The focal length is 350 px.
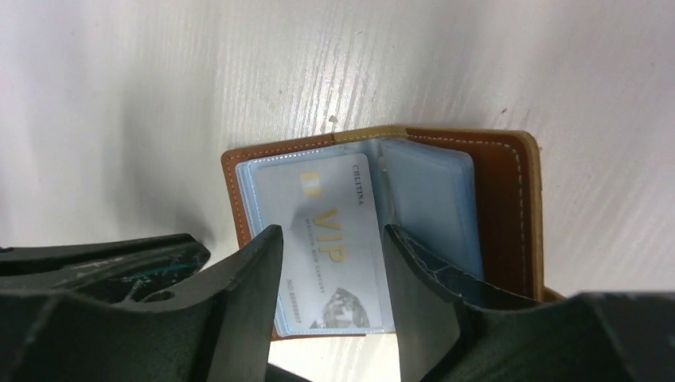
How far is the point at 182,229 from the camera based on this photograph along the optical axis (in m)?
0.193

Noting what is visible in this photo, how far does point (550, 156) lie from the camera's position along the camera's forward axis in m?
0.133

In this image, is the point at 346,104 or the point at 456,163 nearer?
the point at 456,163

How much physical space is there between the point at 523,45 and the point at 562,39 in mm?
13

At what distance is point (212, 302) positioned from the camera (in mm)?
68

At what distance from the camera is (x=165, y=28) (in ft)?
0.535

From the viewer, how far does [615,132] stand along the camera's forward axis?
125 mm

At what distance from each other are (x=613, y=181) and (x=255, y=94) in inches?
5.97

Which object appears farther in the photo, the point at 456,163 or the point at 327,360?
the point at 327,360

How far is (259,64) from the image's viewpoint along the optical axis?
0.155 m

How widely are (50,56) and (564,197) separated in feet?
0.863

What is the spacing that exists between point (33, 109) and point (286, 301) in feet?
0.612

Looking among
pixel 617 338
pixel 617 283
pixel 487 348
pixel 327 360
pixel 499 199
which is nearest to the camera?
pixel 617 338

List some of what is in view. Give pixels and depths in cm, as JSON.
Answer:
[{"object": "holder", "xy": [493, 207], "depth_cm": 10.9}]

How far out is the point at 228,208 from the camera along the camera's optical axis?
18.1cm

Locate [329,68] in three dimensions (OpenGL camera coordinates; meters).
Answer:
(-0.003, 0.053, -0.147)

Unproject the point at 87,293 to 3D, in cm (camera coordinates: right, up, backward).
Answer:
(-9.9, -4.0, -13.6)

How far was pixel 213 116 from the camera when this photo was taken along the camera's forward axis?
0.169m
